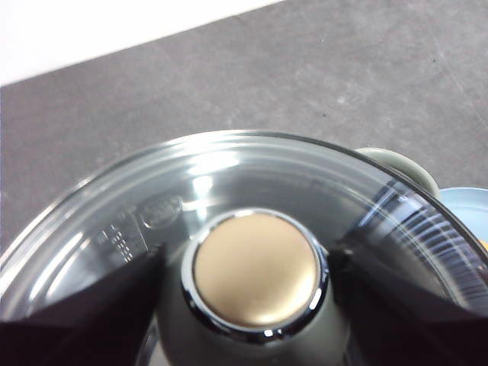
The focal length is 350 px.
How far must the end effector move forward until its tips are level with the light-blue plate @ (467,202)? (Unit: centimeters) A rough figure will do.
approximately 21 cm
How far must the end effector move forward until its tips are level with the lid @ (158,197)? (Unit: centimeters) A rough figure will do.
approximately 9 cm
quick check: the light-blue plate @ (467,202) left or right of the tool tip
right
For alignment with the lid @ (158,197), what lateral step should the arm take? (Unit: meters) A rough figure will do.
0.06 m to the left
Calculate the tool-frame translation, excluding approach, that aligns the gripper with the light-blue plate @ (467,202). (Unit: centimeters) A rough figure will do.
21 cm to the right, 7 cm down
